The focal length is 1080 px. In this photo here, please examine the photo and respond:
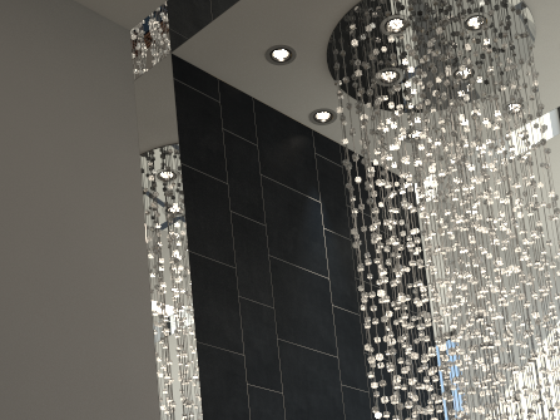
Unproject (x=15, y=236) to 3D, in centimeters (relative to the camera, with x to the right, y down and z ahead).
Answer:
(-129, 15, 574)

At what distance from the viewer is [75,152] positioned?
247 inches

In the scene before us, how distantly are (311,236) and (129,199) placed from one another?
149cm

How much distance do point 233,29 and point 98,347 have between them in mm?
2228

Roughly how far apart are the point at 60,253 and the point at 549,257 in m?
5.39

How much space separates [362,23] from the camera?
7.05 m

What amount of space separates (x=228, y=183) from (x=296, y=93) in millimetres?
891

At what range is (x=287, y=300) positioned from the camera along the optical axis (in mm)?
7040

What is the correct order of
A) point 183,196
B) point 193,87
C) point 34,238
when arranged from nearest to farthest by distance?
1. point 34,238
2. point 183,196
3. point 193,87

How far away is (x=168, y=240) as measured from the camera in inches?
256

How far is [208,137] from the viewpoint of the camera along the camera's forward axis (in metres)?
7.13

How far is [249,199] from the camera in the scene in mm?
7177

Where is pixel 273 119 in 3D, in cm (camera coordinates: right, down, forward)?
(-3, -56, 769)

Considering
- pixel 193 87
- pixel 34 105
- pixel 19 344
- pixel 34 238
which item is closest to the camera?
pixel 19 344

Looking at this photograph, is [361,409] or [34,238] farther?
[361,409]

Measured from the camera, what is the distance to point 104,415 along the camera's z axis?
562cm

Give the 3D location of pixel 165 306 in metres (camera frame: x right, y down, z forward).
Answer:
(-0.64, 0.53, 6.26)

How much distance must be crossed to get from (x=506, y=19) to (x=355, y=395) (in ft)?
8.10

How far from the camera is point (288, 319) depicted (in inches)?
275

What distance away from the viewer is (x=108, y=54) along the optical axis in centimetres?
679

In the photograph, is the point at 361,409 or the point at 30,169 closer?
the point at 30,169

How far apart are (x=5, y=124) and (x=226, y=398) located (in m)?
1.78

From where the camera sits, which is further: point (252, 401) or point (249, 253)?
point (249, 253)
